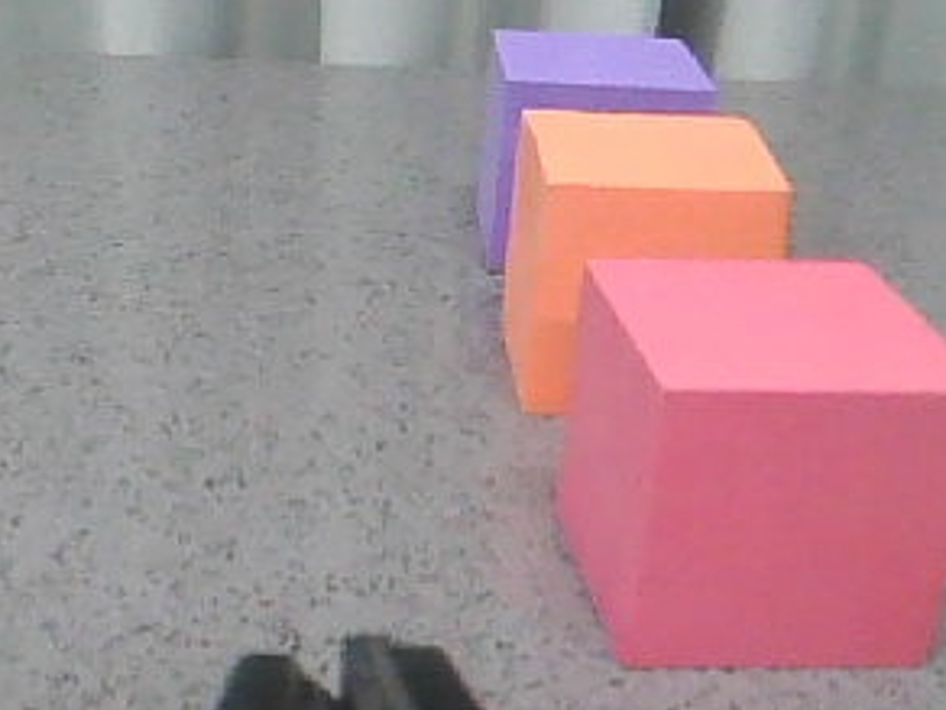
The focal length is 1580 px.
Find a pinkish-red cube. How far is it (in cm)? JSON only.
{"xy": [779, 426], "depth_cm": 28.0}
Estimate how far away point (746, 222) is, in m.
0.371
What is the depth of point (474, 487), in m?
0.361
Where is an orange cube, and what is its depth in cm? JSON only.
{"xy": [607, 183], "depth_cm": 37.0}
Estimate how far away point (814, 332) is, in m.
0.298
